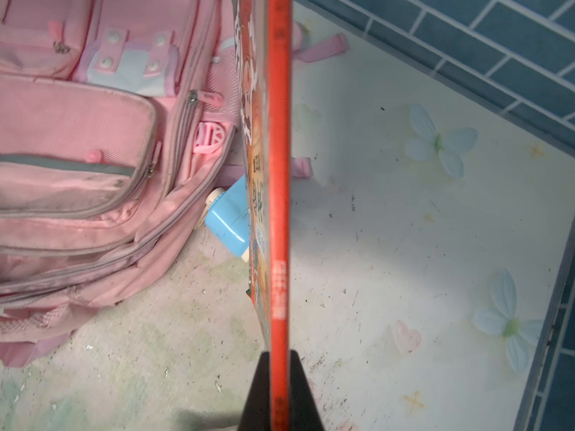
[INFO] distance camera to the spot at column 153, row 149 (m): 0.255
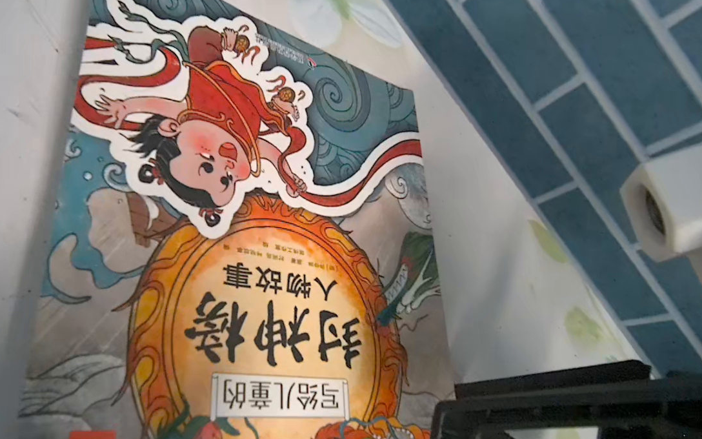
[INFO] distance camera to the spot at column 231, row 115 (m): 0.187
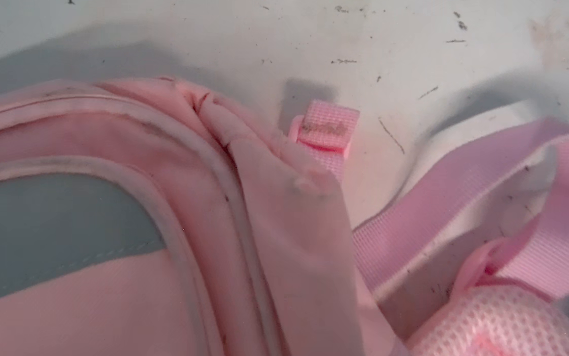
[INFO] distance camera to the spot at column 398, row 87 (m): 0.155
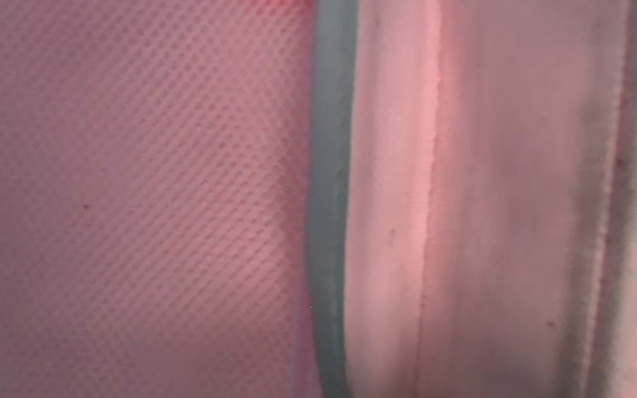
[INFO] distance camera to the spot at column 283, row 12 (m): 0.093
